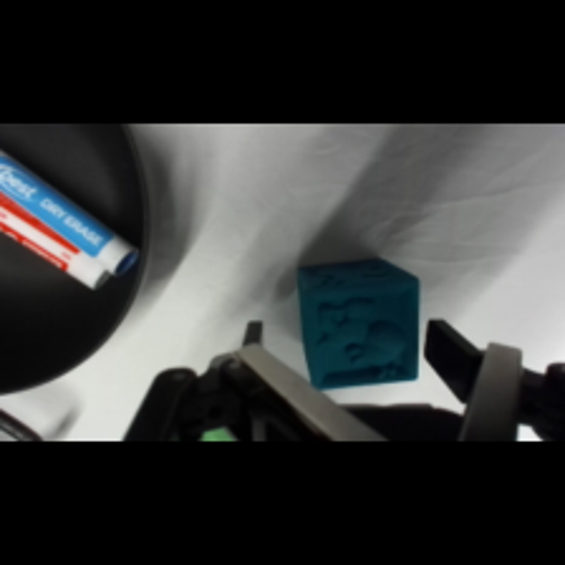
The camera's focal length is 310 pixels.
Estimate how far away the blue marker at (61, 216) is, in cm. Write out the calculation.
Actual span ≈ 1.7 cm
Endpoints: (52, 229), (71, 202)
Apparent span = √((71 − 52)² + (229 − 202)²) = 33 px
Distance = focal length × actual span / apparent span = 310 × 1.7 / 33 = 16.0 cm
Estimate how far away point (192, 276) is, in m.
0.191
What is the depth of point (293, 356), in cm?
20.7
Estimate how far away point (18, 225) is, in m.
0.158
